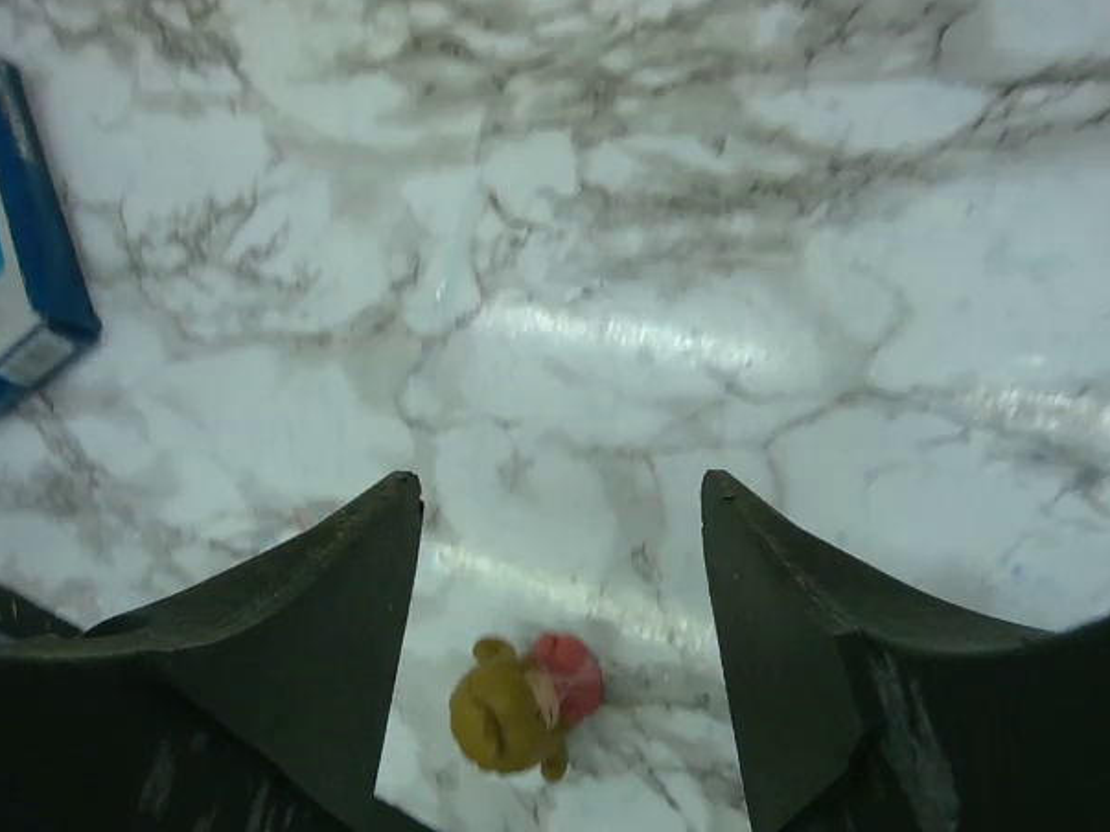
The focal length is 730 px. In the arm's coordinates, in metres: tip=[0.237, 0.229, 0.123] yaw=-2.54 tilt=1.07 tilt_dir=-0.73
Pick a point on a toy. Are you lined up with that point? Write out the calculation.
Toy: at (516, 704)
Spot straight below the gripper: (695, 494)
Error right in the image ≈ -0.046 m
Error up in the image ≈ -0.063 m
Image right, in the arm's axes = (cos(yaw), sin(yaw)) = (cos(-2.54), sin(-2.54)) = (-0.824, -0.566)
Image up, in the arm's axes = (-sin(yaw), cos(yaw)) = (0.566, -0.824)
Move = error right × image right + error up × image up = -0.046 × (-0.824, -0.566) + (-0.063) × (0.566, -0.824) = (0.002, 0.078) m
Target = tip + move = (0.237, 0.229) + (0.002, 0.078) = (0.239, 0.307) m
Length of the move = √(0.002² + 0.078²) = 0.078 m
Lined up (within 0.02 m)? 0.078 ≥ 0.02, so no
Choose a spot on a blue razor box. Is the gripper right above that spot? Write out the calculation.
Blue razor box: at (45, 317)
Spot straight below the gripper: (695, 494)
Error right in the image ≈ -0.312 m
Error up in the image ≈ 0.088 m
Image right, in the arm's axes = (cos(yaw), sin(yaw)) = (cos(-2.54), sin(-2.54)) = (-0.824, -0.566)
Image up, in the arm's axes = (-sin(yaw), cos(yaw)) = (0.566, -0.824)
Move = error right × image right + error up × image up = -0.312 × (-0.824, -0.566) + 0.088 × (0.566, -0.824) = (0.307, 0.104) m
Target = tip + move = (0.237, 0.229) + (0.307, 0.104) = (0.544, 0.333) m
Length of the move = √(0.307² + 0.104²) = 0.324 m
Lined up (within 0.02 m)? 0.324 ≥ 0.02, so no
